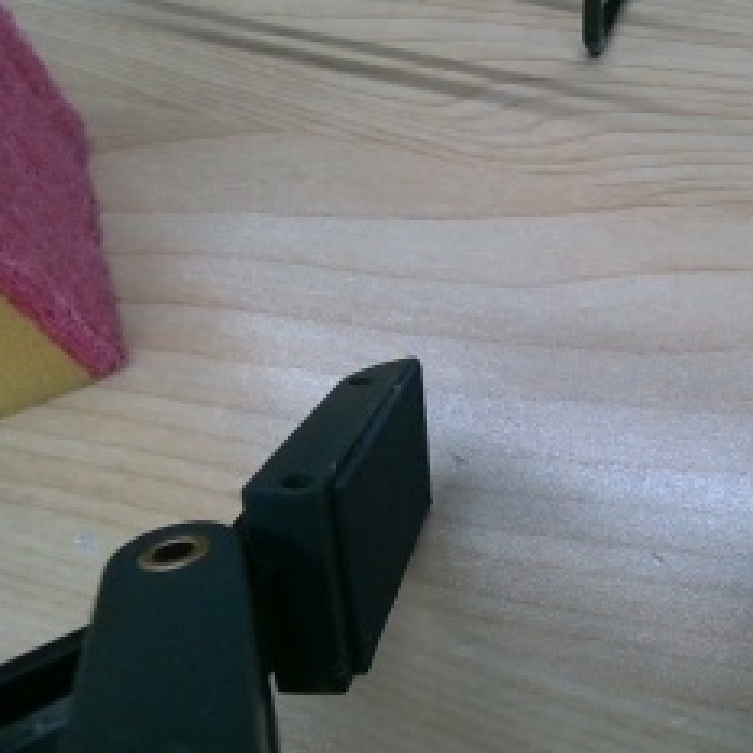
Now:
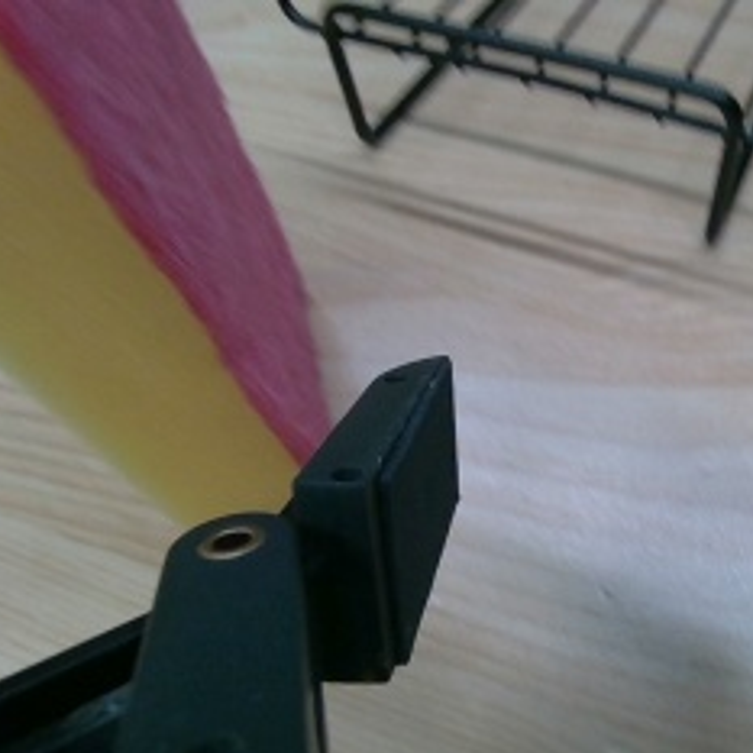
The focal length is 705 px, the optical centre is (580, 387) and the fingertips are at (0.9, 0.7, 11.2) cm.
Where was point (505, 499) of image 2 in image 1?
[333, 357]
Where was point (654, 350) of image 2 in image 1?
[522, 176]
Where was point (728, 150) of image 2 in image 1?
out of view
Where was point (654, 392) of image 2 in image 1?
[522, 223]
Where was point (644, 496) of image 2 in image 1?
[508, 341]
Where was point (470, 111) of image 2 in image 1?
out of view
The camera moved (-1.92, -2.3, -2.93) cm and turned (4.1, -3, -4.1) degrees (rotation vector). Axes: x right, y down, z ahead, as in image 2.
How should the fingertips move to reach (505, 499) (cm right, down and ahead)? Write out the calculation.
In image 1: (333, 357)
Lens distortion: small
Without the rotation = (333, 357) rotated by (-4.1, 3, 4.1) degrees = (375, 392)
Disparity in x = 375 - 505 = -130 px
Pixels from centre = 375 - 580 = -205 px
Depth = (focal length * move right - pixels from centre * move ahead) / disparity = (705 * (-1.92) - (-205) * (-2.93)) / (-130) = (-1353.6 - 600.65) / (-130) = -1954.25 / (-130) = 15.0 cm
Right of the camera = (x - centre x) * depth / focal length = (505 - 580) * 15.0 / 705 = -1.6 cm
Down from the camera = (y - centre y) * depth / focal length = (499 - 387) * 15.0 / 705 = 2.4 cm
From the fingertips = (right, down, depth) - fingertips = (-1.6, 2.4, 15.0) - (0.9, 0.7, 11.2) = (-2.5, 1.7, 3.8) cm
Would closing now pinch that exact spot? no
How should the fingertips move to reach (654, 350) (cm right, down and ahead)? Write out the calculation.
In image 1: (522, 176)
Lens distortion: small
Without the rotation = (522, 176) rotated by (-4.1, 3, 4.1) degrees = (573, 228)
Disparity in y = 228 - 350 = -122 px
Pixels from centre = 228 - 387 = -159 px
Depth = (focal length * move down - pixels from centre * move ahead) / disparity = (705 * (-2.3) - (-159) * (-2.93)) / (-122) = (-1621.5 - 465.87) / (-122) = -2087.37 / (-122) = 17.1 cm
Right of the camera = (x - centre x) * depth / focal length = (654 - 580) * 17.1 / 705 = 1.8 cm
Down from the camera = (y - centre y) * depth / focal length = (350 - 387) * 17.1 / 705 = -0.9 cm
From the fingertips = (right, down, depth) - fingertips = (1.8, -0.9, 17.1) - (0.9, 0.7, 11.2) = (0.9, -1.6, 5.9) cm
Would closing now pinch that exact spot? no
